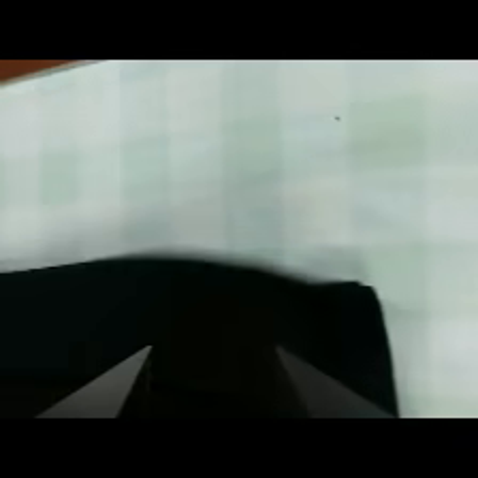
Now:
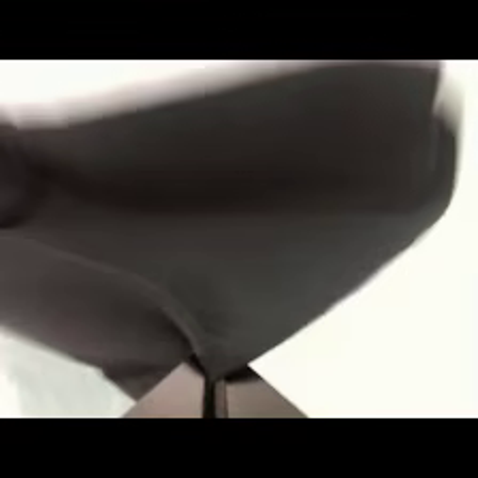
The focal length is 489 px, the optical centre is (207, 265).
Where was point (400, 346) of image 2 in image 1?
out of view
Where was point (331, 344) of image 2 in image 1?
out of view
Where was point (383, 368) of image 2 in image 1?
out of view
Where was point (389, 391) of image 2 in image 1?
out of view
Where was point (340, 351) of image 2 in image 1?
out of view
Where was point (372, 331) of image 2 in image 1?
out of view
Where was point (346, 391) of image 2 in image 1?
out of view
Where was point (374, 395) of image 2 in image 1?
out of view
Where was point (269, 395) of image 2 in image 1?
on the gripper
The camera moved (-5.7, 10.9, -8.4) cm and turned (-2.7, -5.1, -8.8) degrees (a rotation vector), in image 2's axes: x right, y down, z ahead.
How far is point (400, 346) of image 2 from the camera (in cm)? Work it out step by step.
In image 1: out of view, so can't triangulate
Depth by eye: about 37.4 cm
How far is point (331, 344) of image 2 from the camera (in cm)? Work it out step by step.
In image 1: out of view, so can't triangulate
Depth by eye: about 40.1 cm
